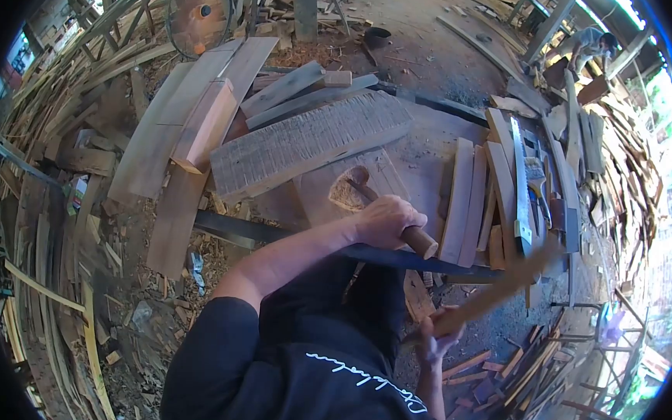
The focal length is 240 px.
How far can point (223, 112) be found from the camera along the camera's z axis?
1.676ft

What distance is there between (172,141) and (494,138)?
874 mm

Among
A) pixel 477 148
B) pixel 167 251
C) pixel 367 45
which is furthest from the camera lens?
pixel 367 45

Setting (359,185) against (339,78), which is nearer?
(359,185)

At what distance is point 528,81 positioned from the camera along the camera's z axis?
1617 mm

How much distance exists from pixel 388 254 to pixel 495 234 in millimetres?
270

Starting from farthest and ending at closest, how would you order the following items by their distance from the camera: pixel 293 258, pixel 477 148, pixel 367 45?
pixel 367 45, pixel 477 148, pixel 293 258

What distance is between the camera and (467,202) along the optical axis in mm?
501

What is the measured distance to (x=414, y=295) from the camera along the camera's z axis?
104.9cm

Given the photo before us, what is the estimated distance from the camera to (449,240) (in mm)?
486

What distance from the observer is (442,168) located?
21.38 inches

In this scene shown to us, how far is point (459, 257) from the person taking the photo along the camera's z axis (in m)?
0.478

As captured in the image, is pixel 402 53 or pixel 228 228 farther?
pixel 402 53

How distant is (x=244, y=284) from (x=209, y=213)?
11.22 inches

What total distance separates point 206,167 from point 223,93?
0.603 feet

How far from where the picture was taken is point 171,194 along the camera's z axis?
502 mm

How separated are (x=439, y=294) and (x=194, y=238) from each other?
133.4 centimetres

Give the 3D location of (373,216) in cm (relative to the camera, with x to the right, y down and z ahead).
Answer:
(5.9, 1.1, 37.5)

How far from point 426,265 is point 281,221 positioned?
33.8 centimetres

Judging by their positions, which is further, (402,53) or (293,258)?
(402,53)

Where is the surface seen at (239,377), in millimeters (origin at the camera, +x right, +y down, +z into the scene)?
(-87, 150, 162)

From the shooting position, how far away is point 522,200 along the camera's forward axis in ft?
1.516

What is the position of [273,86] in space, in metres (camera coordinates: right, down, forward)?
(-0.168, -0.330, 0.563)
